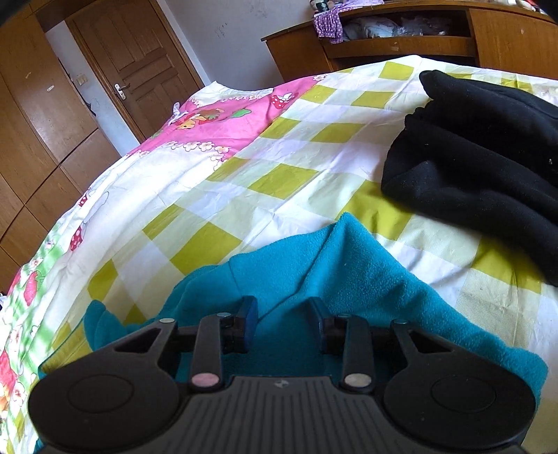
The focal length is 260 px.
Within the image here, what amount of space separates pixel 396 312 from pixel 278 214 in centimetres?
13.2

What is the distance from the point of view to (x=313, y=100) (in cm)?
38.6

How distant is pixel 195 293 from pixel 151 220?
0.642ft

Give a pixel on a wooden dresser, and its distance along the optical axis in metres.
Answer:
(401,42), 0.592 metres

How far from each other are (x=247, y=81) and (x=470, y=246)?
7.912ft

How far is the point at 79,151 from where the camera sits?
1367 millimetres

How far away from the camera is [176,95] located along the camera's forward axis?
7.111ft

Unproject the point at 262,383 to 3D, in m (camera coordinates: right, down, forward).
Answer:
(-0.005, 0.037, 0.061)

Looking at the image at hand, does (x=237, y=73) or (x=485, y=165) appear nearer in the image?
(x=485, y=165)

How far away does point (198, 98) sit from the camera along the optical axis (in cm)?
81.2

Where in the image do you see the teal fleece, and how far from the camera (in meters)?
(349, 265), 0.145 meters

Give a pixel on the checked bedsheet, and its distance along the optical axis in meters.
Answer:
(265,168), 0.291 meters

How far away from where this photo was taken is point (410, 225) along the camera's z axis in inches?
6.49

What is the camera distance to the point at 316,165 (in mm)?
259

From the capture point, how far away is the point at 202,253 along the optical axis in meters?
0.219

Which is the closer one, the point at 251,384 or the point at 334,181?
the point at 251,384

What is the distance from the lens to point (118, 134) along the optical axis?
6.288 feet

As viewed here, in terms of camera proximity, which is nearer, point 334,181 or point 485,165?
point 485,165

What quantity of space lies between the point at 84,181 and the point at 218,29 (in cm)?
166.7

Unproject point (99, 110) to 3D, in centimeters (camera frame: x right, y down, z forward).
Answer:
(-164.7, -119.7, 169.6)
